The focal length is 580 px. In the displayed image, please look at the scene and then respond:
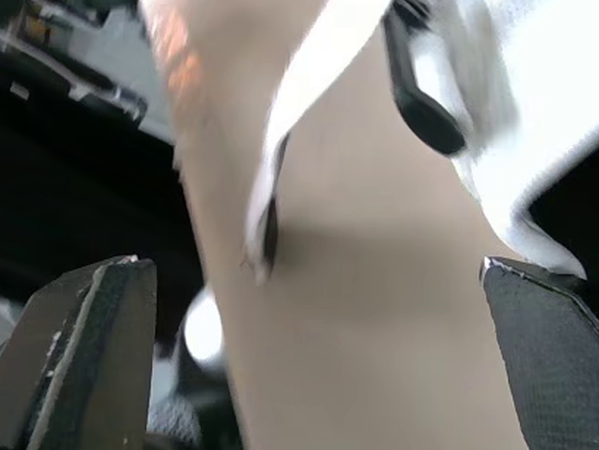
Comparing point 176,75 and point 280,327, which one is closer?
point 280,327

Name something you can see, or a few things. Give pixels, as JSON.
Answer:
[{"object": "loose strap", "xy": [306, 100]}]

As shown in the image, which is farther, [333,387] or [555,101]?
[333,387]

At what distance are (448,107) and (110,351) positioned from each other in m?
0.068

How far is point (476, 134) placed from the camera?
0.328ft

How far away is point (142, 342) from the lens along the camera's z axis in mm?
86

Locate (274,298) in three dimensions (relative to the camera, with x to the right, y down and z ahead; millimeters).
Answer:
(-8, 23, 179)

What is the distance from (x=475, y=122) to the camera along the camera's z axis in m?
0.101

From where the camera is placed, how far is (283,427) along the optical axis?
160 millimetres

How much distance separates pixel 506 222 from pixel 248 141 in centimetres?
13.7

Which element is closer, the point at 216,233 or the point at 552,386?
the point at 552,386

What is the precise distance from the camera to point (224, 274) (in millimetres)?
198

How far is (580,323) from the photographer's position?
2.92 inches

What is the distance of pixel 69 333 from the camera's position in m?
0.066

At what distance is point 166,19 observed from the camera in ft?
0.984

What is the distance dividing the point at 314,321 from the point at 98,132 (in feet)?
2.150

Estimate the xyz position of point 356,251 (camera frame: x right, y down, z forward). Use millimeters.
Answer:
(16, 8, 166)
